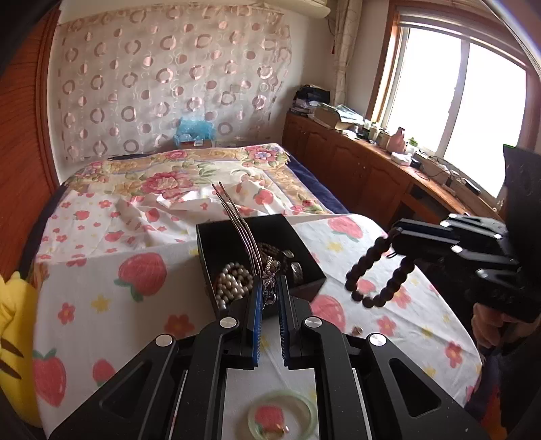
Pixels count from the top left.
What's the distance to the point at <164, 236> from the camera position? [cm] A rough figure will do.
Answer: about 61 centimeters
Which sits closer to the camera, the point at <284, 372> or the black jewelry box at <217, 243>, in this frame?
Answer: the point at <284, 372>
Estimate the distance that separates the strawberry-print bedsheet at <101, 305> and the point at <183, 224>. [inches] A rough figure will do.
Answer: about 22 inches
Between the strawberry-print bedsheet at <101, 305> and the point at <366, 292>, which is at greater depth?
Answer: the point at <366, 292>
